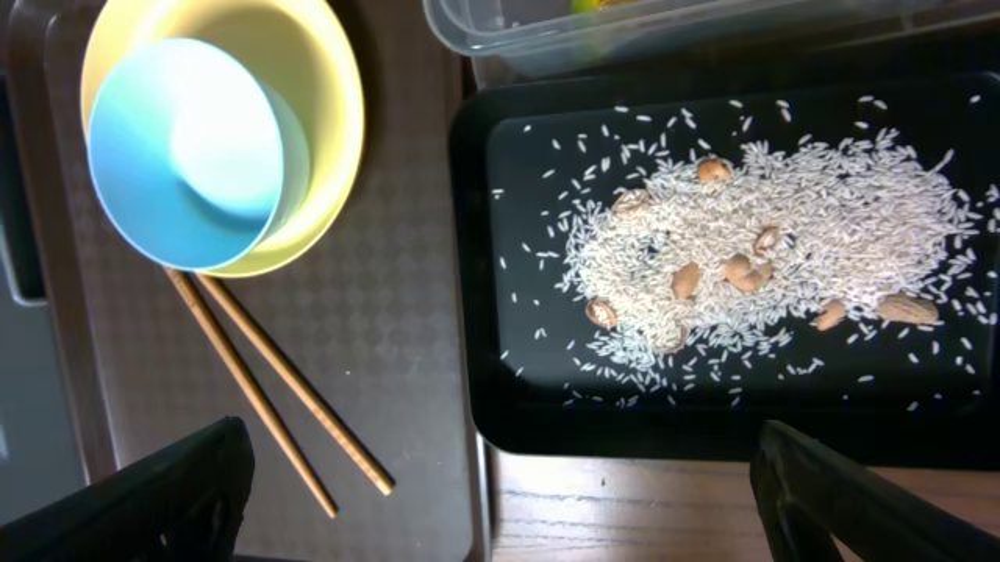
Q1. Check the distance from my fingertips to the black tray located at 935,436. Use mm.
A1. 275 mm

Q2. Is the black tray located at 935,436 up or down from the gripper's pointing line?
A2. down

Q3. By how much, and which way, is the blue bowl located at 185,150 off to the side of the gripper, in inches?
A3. 7.7 in to the left

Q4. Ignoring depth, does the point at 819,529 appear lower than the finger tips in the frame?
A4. yes

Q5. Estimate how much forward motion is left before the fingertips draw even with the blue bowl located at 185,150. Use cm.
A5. 24.7 cm

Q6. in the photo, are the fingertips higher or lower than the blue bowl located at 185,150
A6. lower

